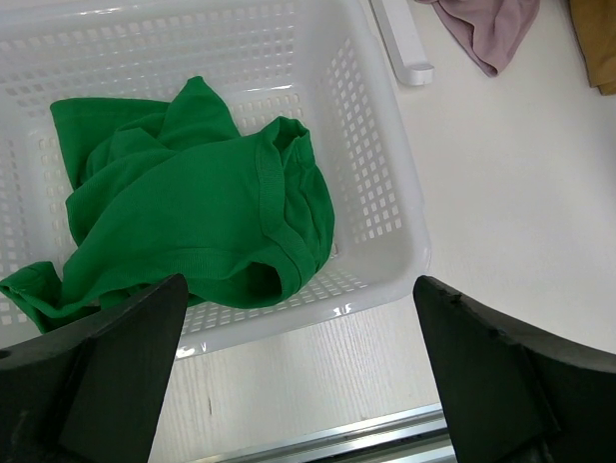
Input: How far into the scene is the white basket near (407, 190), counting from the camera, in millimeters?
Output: 291
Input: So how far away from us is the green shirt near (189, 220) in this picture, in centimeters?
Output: 29.3
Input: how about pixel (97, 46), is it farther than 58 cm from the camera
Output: No.
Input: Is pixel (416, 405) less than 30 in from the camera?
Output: Yes.
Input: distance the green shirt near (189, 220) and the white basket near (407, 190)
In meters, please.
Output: 0.166
